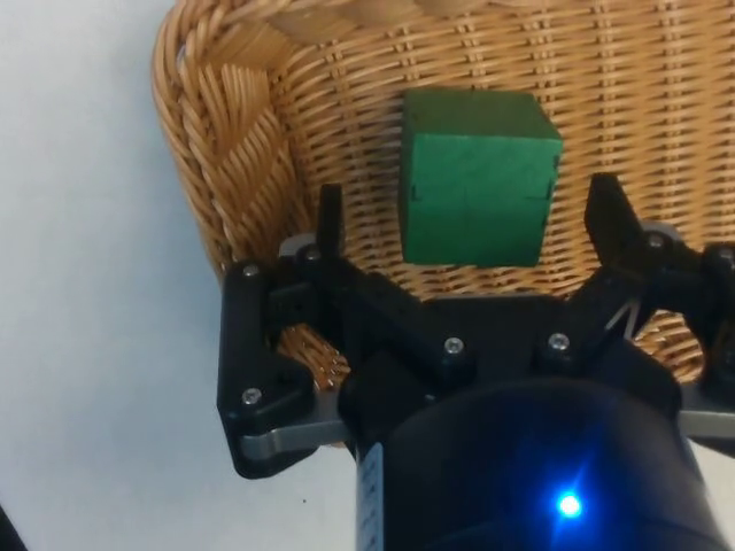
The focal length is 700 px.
Which of the spot at pixel <187, 482> and the spot at pixel <267, 200> is at the greater distance from the camera?
Answer: The spot at pixel <187, 482>.
Which of the spot at pixel <306, 59> and the spot at pixel <486, 287> is at the greater distance from the camera?
Answer: The spot at pixel <486, 287>.
Which of the spot at pixel <434, 256> and the spot at pixel <144, 115> is at the greater distance from the camera?
Answer: The spot at pixel <144, 115>.
How far is the spot at pixel <713, 171> from where the picture was taken?
Answer: ~292 millimetres.
How far is the spot at pixel <713, 171> from the spot at pixel <187, 482>?
Answer: ~318 millimetres.
